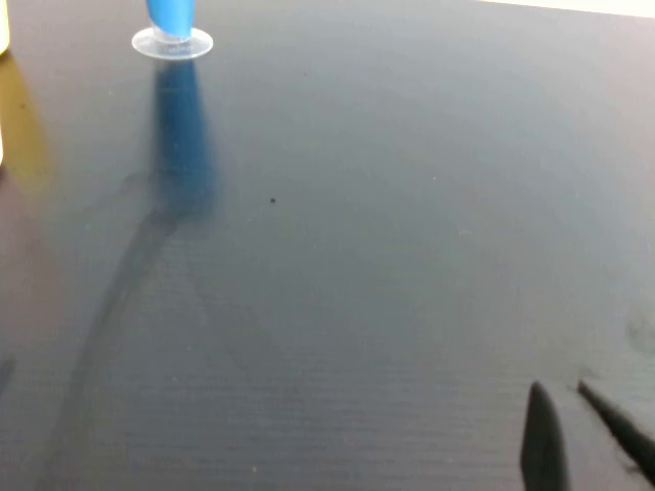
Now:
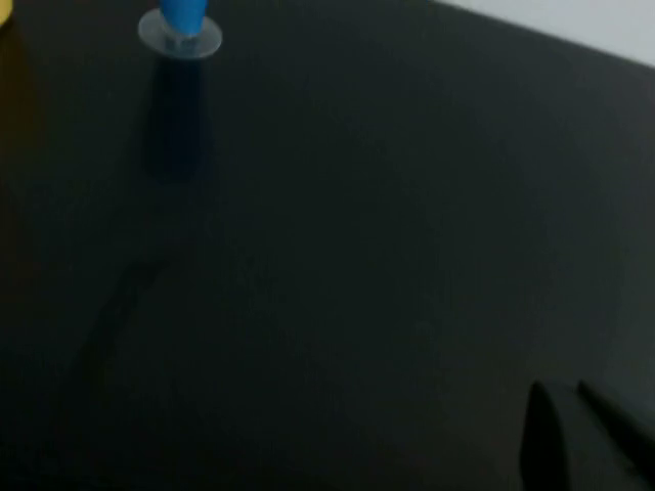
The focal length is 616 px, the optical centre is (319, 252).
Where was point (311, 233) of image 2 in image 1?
[335, 167]
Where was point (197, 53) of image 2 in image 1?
[191, 53]
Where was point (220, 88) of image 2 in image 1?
[219, 74]
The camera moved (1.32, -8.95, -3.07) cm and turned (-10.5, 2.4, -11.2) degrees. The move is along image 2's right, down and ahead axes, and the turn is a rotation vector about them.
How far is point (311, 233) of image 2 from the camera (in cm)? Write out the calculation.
In image 1: (335, 167)
Lens distortion: small
With the camera's turn undone = (335, 167) rotated by (10.5, -2.4, 11.2) degrees = (338, 51)
Shift in y = 51 - 233 = -182 px
Pixels from centre = 51 - 252 = -201 px
Depth = (focal length × move down - pixels from centre × move ahead) / shift = (616 × (-8.95) - (-201) × (-3.07)) / (-182) = (-5513.2 - 617.07) / (-182) = -6130.27 / (-182) = 33.7 cm
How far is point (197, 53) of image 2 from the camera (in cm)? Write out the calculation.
In image 1: (191, 53)
Lens distortion: small
With the camera's turn undone = (191, 53) rotated by (10.5, -2.4, 11.2) degrees = (209, -110)
Shift in y = -110 - 53 = -163 px
Pixels from centre = -110 - 252 = -362 px
Depth = (focal length × move down - pixels from centre × move ahead) / shift = (616 × (-8.95) - (-362) × (-3.07)) / (-163) = (-5513.2 - 1111.34) / (-163) = -6624.54 / (-163) = 40.6 cm
